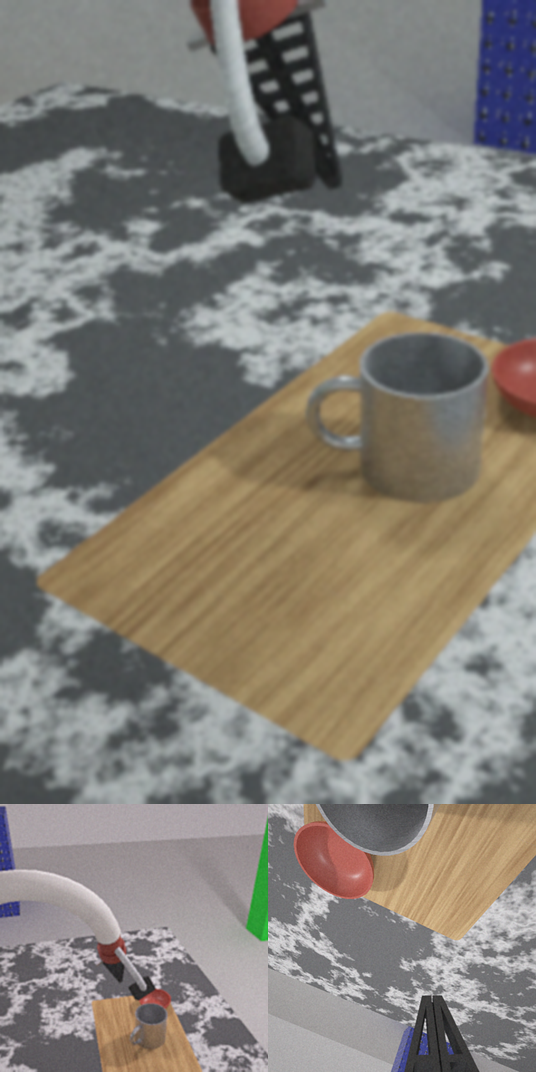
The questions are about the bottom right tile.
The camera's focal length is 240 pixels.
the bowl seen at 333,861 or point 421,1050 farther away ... point 421,1050
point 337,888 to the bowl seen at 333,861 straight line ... 0.033 m
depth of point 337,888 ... 0.321 m
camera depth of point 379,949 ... 0.435 m
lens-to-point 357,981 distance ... 0.563 m
